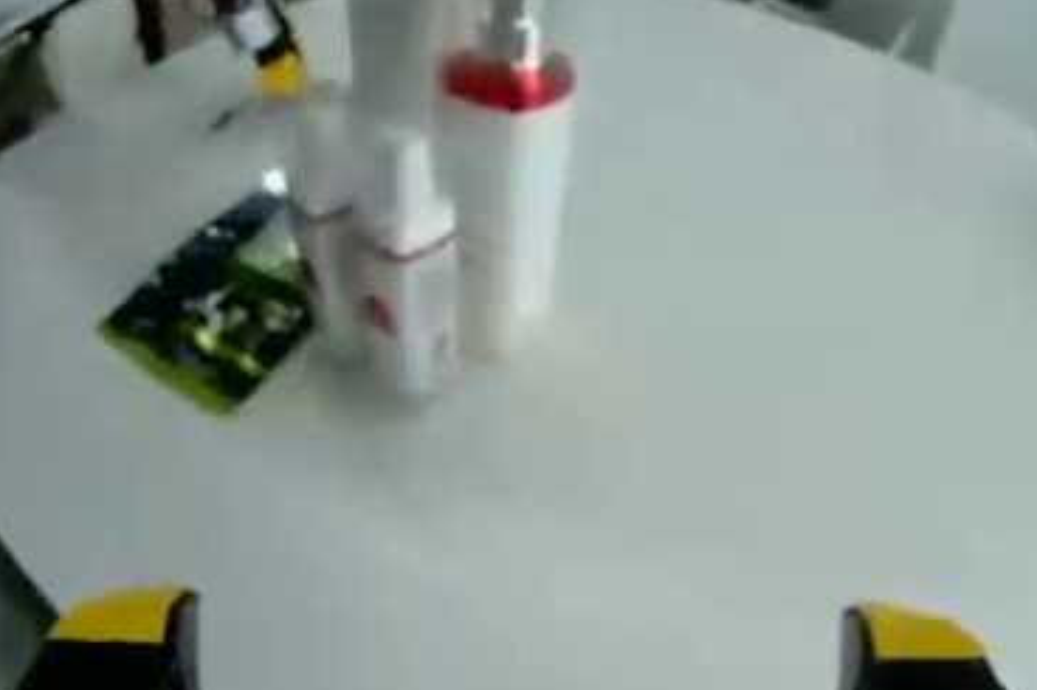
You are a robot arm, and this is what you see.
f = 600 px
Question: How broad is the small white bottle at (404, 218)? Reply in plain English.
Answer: Close to 3.3 centimeters.

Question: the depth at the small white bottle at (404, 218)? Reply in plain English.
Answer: I'd say 18.2 centimeters.

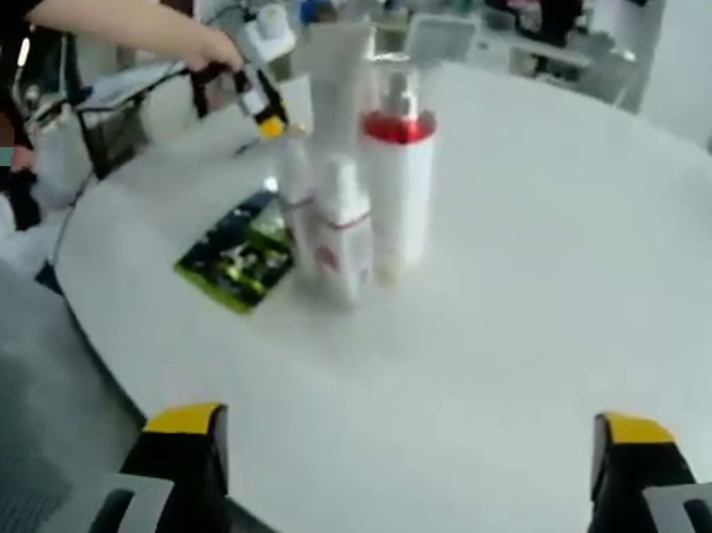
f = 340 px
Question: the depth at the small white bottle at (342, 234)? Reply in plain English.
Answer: I'd say 19.4 centimeters.

